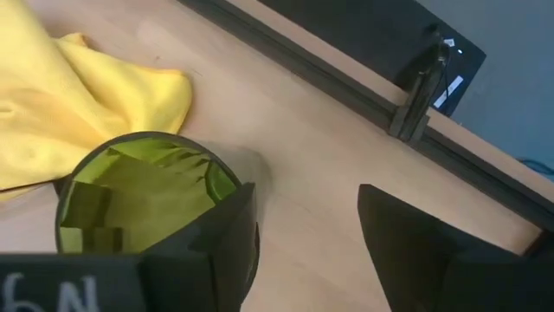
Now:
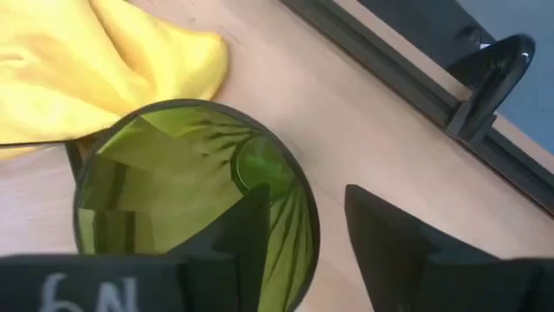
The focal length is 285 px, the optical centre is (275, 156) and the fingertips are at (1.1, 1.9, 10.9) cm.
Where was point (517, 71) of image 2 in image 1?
[436, 74]
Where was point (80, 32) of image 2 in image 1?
[58, 82]
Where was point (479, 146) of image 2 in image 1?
[418, 143]
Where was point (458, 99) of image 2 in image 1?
[395, 104]
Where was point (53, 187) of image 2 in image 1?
[48, 222]
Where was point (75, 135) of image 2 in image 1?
[62, 174]
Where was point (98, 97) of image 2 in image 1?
[81, 138]
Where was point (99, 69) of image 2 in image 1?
[78, 113]
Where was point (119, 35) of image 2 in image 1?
[92, 80]
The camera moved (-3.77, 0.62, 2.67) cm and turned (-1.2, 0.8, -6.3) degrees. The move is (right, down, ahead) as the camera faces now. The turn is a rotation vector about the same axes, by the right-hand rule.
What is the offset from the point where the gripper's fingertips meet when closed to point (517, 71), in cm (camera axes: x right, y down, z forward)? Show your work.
Same point in image 1: (436, 74)
Lens distortion: small
Without the rotation = (436, 74) rotated by (1.2, -0.8, 6.3) degrees = (440, 86)
Shift in x = 440 - 517 = -77 px
Pixels from centre = 440 - 275 = 165 px
Depth = (focal length * move right - pixels from centre * move ahead) / shift = (285 * (-3.77) - 165 * 2.67) / (-77) = (-1074.45 - 440.55) / (-77) = -1515 / (-77) = 19.7 cm
Right of the camera ≈ 17.0 cm
Down from the camera ≈ -5.9 cm
From the fingertips = (right, down, depth) - fingertips = (17.0, -5.9, 19.7) - (1.1, 1.9, 10.9) = (15.9, -7.8, 8.8) cm
Between the fingers? no
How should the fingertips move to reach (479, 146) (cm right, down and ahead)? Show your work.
Same point in image 1: (418, 143)
Lens distortion: small
Without the rotation = (418, 143) rotated by (1.2, -0.8, 6.3) degrees = (414, 153)
Shift in x = 414 - 479 = -65 px
Pixels from centre = 414 - 275 = 139 px
Depth = (focal length * move right - pixels from centre * move ahead) / shift = (285 * (-3.77) - 139 * 2.67) / (-65) = (-1074.45 - 371.13) / (-65) = -1445.58 / (-65) = 22.2 cm
Right of the camera ≈ 16.1 cm
Down from the camera ≈ -0.8 cm
From the fingertips = (right, down, depth) - fingertips = (16.1, -0.8, 22.2) - (1.1, 1.9, 10.9) = (15.0, -2.7, 11.3) cm
Between the fingers? no
